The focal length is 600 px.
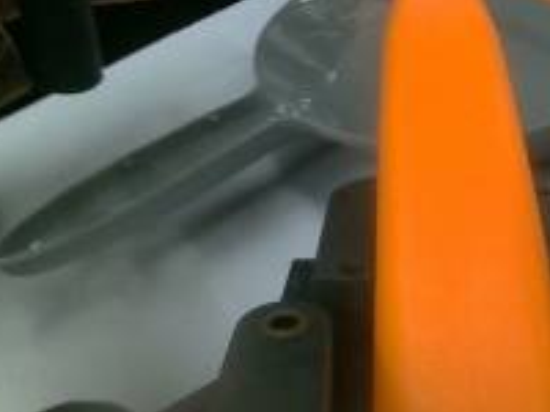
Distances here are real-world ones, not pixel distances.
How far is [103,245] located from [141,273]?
0.029m

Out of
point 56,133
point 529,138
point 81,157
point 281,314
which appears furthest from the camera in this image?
point 56,133

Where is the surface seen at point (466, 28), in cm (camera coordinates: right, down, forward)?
(3.0, -2.8, 8.8)

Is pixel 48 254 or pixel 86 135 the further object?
pixel 86 135

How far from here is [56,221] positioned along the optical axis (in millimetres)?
212

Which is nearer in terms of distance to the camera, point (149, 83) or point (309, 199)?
point (309, 199)

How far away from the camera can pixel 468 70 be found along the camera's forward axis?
85 millimetres

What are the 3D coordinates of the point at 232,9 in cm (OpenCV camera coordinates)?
(-2.5, -12.3, 38.0)

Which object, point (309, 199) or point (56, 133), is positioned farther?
point (56, 133)

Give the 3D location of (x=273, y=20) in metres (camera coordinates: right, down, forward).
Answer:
(0.000, -0.082, 0.267)

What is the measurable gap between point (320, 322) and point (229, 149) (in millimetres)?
141

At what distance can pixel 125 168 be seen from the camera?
0.720ft

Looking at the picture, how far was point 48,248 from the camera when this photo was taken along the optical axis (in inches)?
8.07

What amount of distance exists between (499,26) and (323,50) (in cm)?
8.2

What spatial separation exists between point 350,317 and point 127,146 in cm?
24.7

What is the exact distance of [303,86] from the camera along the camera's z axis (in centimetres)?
25.0

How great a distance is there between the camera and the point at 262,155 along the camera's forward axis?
0.216 m

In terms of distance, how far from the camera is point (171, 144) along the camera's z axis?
0.221 meters

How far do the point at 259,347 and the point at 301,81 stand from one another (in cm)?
19.4

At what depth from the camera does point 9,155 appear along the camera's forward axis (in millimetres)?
343

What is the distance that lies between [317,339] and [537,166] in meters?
0.153

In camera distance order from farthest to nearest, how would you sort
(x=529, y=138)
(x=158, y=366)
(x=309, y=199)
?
(x=309, y=199)
(x=158, y=366)
(x=529, y=138)

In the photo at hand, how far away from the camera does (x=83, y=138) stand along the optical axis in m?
0.328
